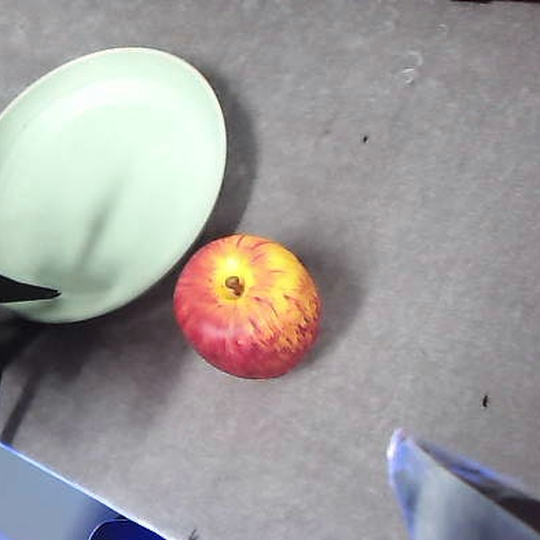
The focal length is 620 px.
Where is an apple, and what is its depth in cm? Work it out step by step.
Location: (246, 296)
Opposite edges: (195, 253), (301, 359)
Size in pixels = sqrt((301 - 195)^2 + (359 - 253)^2) = 150 px
True size: about 7.6 cm
Distance from the camera = focal length * true size / size in pixels = 620 * 7.6 / 150 = 31.4 cm
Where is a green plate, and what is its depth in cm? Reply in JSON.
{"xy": [94, 177], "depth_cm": 43.9}
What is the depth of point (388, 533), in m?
0.299
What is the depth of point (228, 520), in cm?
33.0
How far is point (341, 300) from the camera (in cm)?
34.4
